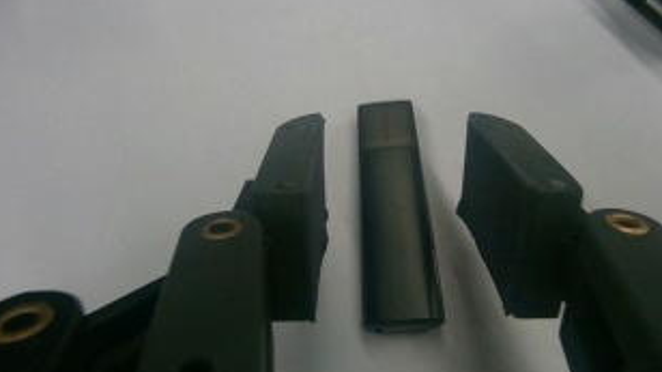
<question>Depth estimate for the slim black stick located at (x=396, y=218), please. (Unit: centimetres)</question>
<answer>10.7 cm</answer>
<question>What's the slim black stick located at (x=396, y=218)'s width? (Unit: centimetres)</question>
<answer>1.5 cm</answer>
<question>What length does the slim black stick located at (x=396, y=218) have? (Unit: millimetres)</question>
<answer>60 mm</answer>
